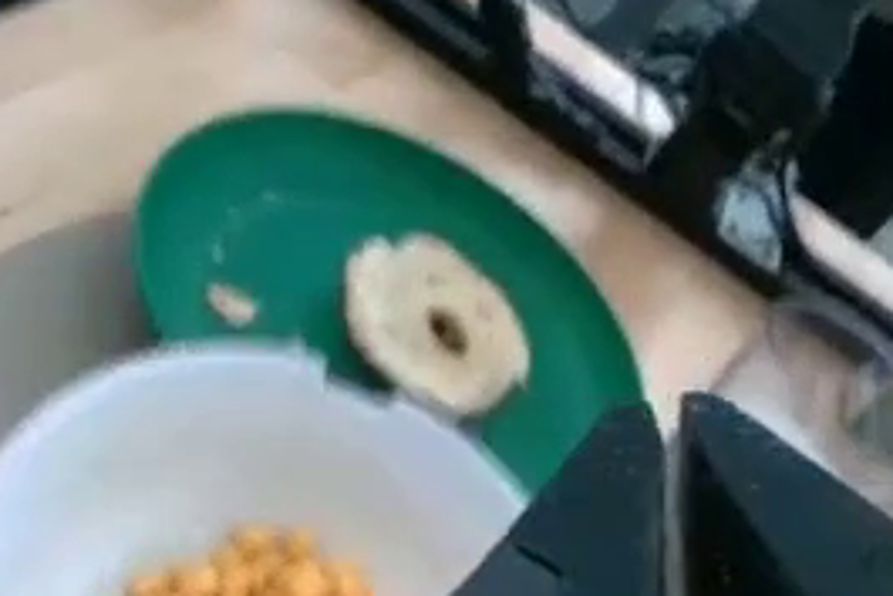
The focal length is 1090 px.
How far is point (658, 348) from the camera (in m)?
0.67
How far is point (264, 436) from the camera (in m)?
0.36
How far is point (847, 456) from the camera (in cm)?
42.1
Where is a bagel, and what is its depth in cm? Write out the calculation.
Position in the image: (436, 328)
Opposite edges: (357, 249), (504, 396)
Size in the image = √((504 - 357)² + (396 - 249)²) = 208 px
Actual size ≈ 9.8 cm
Depth = focal length × actual size / size in the image = 1090 × 9.8 / 208 = 51.4 cm
